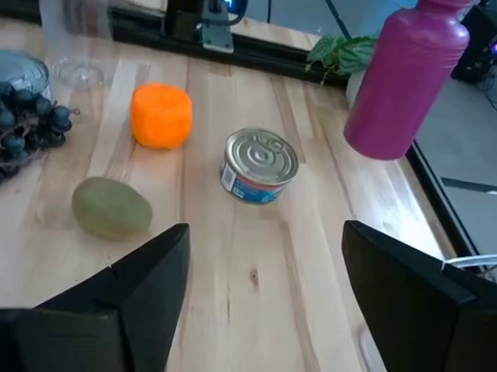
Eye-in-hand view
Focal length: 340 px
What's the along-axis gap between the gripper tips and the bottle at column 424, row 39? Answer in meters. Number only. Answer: 0.20
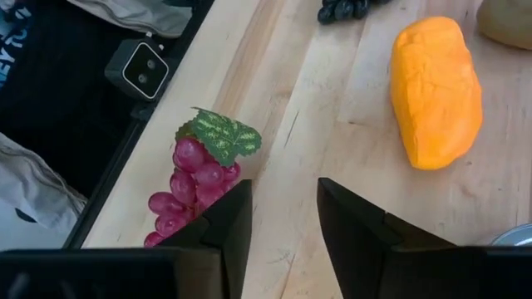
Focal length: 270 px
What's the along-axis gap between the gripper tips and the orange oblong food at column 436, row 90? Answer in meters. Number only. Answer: 0.07
